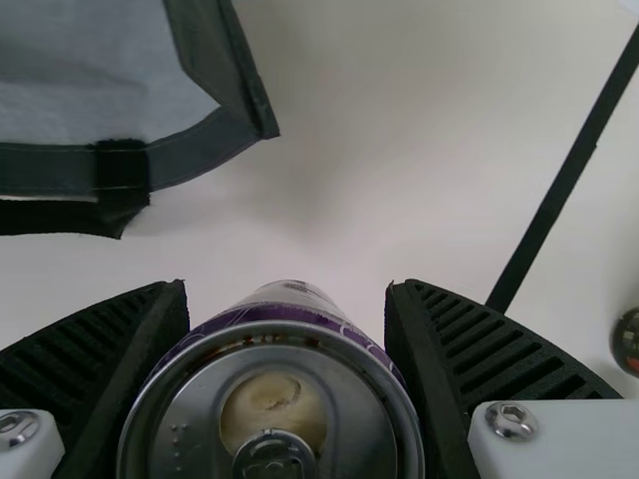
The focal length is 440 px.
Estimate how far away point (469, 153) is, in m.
0.353
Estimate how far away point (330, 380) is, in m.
0.082
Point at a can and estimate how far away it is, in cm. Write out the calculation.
Position in the image: (275, 419)
Endpoints: (134, 405), (411, 405)
Size in the image = 411 - 134 = 277 px
Physical size ≈ 5.0 cm
Depth = focal length × physical size / size in the image = 440 × 5.0 / 277 = 7.9 cm
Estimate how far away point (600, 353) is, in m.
0.366
